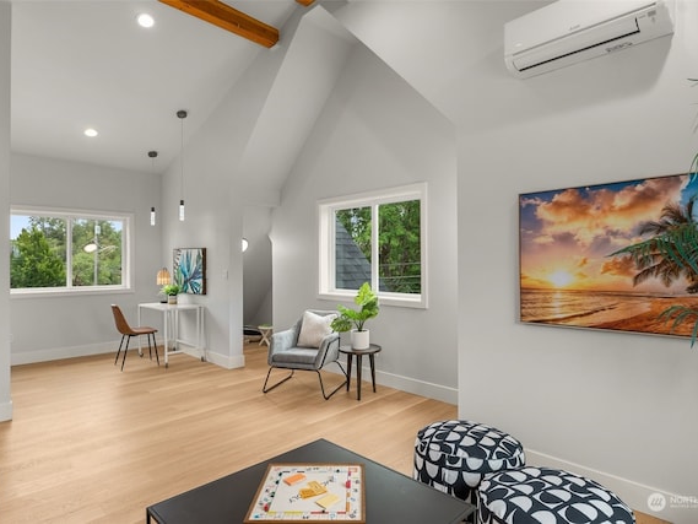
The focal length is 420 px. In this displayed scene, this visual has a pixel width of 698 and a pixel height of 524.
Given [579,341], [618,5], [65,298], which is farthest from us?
[65,298]

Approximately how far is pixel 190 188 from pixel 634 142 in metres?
5.43

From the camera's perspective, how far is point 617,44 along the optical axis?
7.22 feet

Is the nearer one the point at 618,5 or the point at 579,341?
the point at 618,5

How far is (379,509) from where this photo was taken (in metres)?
1.52

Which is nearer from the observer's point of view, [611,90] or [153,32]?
[611,90]

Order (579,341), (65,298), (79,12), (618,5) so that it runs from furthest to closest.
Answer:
(65,298) > (79,12) > (579,341) > (618,5)

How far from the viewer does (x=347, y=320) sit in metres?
4.37

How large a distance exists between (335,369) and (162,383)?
2.00 metres

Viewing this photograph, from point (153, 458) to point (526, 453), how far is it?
8.28ft

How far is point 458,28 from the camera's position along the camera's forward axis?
2.82 m

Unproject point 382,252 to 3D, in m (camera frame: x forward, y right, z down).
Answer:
(4.84, 0.38, -0.11)

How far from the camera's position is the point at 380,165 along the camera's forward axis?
15.0 ft

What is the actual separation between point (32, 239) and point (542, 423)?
21.4 feet

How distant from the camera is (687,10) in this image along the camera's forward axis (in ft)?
6.89

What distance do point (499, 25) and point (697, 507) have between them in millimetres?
2878

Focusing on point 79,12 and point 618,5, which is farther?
point 79,12

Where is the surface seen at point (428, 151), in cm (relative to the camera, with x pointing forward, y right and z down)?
(414, 78, -108)

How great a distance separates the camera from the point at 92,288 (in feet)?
20.5

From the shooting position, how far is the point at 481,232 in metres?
2.91

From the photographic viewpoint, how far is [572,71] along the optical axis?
248 centimetres

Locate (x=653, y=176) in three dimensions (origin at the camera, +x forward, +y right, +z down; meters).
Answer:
(2.22, 1.60, -0.45)

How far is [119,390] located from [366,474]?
12.3 feet
